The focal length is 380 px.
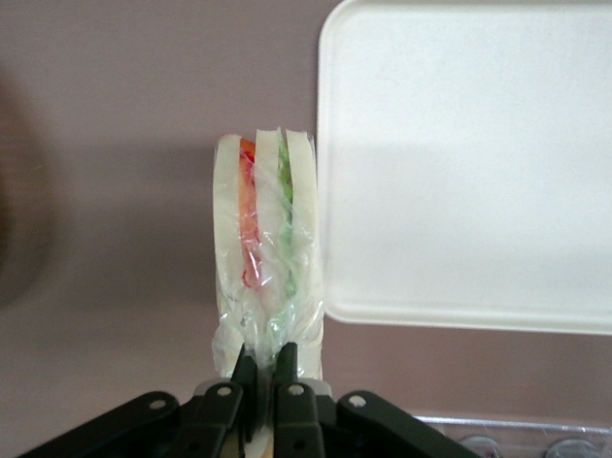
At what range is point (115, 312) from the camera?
38.5 cm

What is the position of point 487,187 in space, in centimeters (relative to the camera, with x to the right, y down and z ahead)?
(15.2, -3.5, 31.3)

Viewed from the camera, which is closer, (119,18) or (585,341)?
(119,18)

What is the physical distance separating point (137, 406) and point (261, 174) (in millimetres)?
95

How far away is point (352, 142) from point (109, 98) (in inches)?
8.06

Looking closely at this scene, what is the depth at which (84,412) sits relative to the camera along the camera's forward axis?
435 mm

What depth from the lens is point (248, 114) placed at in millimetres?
309

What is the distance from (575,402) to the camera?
378mm

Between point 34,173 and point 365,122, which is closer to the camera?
point 365,122

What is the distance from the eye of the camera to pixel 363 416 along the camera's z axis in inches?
3.97

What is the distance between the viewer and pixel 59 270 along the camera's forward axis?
373mm

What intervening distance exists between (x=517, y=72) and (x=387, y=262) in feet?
0.599

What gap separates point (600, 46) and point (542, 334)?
0.815ft

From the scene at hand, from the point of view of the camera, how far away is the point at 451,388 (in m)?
0.384

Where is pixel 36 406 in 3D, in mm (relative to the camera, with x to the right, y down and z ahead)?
(-312, 206, 436)

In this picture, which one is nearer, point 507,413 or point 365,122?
point 365,122

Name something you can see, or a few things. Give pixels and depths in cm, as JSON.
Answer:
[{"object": "wrapped sandwich", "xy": [268, 247], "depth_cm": 15.1}]

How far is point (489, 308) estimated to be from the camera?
34.9 cm
